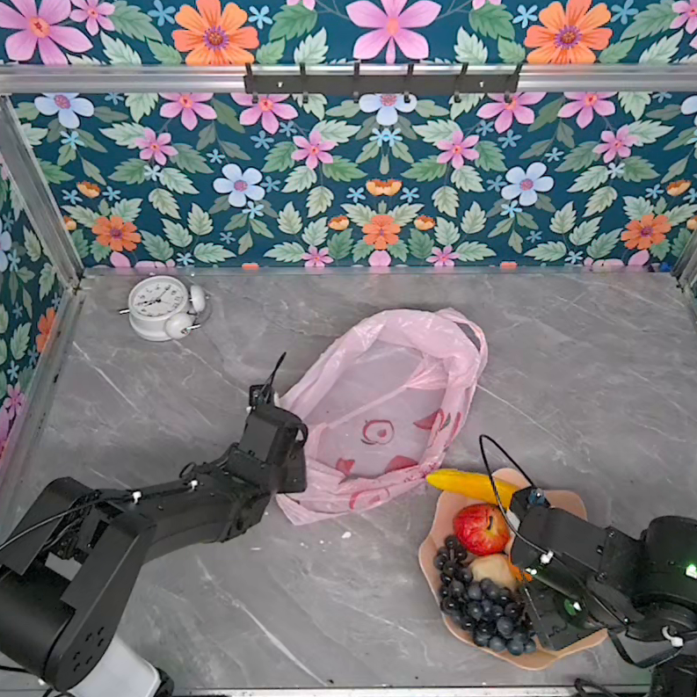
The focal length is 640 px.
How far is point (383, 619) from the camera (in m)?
0.842
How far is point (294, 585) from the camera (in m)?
0.868
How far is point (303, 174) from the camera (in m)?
1.106
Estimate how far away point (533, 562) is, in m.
0.542
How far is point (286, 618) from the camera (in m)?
0.844
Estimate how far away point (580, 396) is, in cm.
106.1
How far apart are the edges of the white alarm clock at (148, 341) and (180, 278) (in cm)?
12.4
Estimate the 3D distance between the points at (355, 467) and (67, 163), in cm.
69.5
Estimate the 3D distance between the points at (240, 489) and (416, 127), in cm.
65.5
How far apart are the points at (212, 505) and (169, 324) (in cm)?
53.2
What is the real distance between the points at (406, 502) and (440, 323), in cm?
27.4
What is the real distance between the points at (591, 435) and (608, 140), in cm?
48.2
